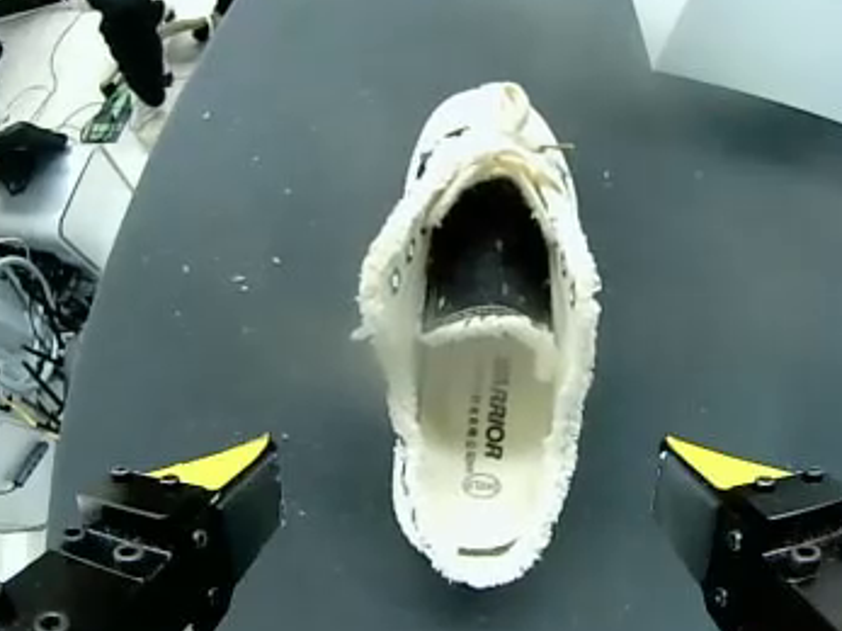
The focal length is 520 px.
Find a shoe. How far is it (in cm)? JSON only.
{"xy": [479, 287], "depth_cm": 20.5}
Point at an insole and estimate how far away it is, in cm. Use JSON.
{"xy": [484, 399], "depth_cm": 22.6}
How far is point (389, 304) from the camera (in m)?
0.183
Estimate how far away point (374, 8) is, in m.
0.385
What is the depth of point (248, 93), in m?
0.334
